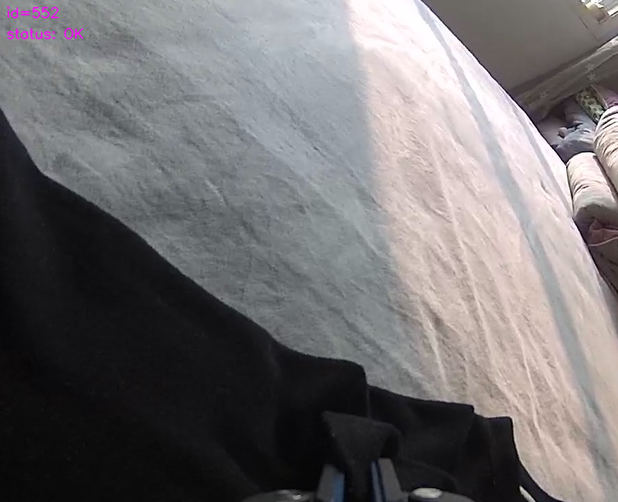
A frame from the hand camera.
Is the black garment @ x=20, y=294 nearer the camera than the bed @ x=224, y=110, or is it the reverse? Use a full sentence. The nearer to the camera, of the black garment @ x=20, y=294 and the bed @ x=224, y=110, is the black garment.
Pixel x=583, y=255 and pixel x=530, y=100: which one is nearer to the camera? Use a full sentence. Out of pixel x=583, y=255 and pixel x=530, y=100, closest to the camera is pixel x=583, y=255.
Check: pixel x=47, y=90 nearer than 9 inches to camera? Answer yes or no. yes
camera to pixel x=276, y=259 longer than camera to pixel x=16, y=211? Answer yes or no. yes
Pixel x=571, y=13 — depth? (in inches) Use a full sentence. The distance between the lens and pixel x=571, y=13 is 75.1 inches.
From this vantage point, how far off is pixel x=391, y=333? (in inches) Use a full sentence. Pixel x=391, y=333 has a depth from the camera of 9.9 inches.
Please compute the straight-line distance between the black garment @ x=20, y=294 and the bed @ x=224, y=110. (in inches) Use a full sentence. As the crow flies, the black garment @ x=20, y=294 to the bed @ x=224, y=110 is 6.5 inches.
